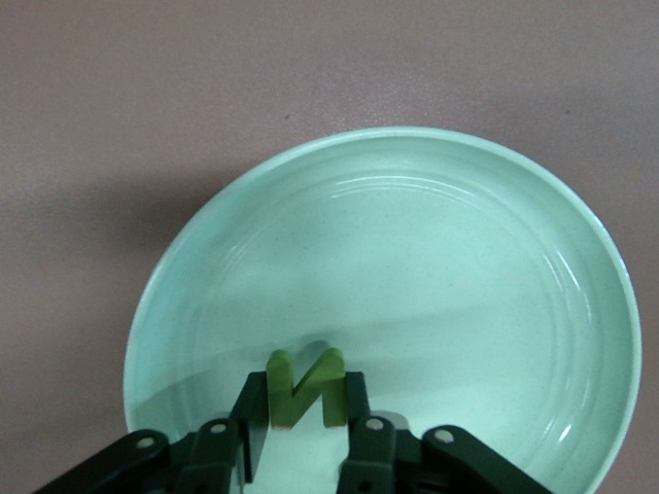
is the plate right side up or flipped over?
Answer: right side up
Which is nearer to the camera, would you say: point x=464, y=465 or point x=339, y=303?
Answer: Point x=464, y=465
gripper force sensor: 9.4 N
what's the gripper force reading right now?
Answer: 9.4 N
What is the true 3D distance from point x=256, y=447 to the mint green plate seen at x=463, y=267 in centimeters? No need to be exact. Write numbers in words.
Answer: Eleven centimetres
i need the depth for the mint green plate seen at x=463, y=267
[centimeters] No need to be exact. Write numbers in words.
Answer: Seventeen centimetres
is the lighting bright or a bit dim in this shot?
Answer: a bit dim
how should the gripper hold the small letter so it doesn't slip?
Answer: pinch it firmly by its sides
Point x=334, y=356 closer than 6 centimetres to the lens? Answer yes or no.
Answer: No
